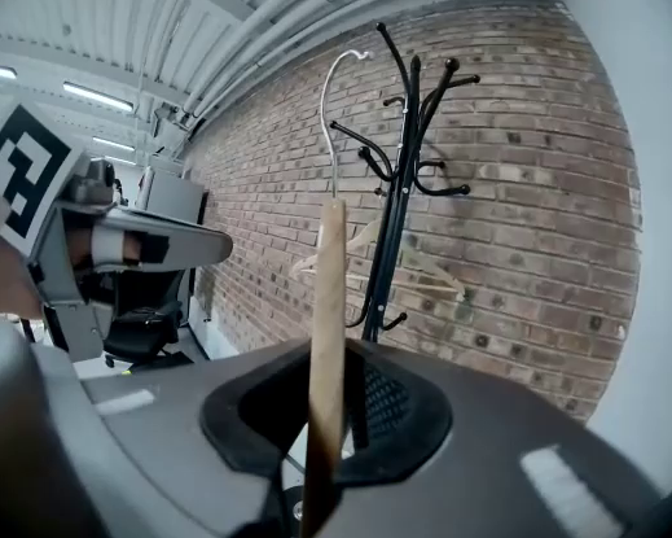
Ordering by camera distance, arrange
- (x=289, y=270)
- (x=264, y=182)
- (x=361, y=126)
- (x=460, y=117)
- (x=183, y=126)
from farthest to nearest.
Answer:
(x=183, y=126) > (x=264, y=182) > (x=289, y=270) > (x=361, y=126) > (x=460, y=117)

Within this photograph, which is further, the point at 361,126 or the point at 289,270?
the point at 289,270

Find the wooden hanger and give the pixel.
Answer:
[329,287]

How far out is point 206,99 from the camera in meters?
1.413

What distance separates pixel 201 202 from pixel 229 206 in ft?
2.181

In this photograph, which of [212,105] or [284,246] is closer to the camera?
[284,246]

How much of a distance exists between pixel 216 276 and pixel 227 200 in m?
0.594

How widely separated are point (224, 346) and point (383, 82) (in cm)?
178.9

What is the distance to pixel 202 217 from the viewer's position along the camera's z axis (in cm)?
164.5

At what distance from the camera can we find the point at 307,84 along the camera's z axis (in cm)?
84.1

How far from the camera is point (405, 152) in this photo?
1.131ft

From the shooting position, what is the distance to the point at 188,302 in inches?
67.49

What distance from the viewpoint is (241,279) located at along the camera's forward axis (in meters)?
1.129

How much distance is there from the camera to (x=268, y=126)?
103.7cm

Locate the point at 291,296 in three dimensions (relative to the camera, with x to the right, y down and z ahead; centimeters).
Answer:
(-19.5, 12.3, 86.0)

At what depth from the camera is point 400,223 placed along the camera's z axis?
36.7 cm

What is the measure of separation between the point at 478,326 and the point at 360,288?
0.372 meters

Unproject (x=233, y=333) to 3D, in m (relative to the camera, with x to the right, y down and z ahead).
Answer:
(-0.672, 0.441, 1.193)
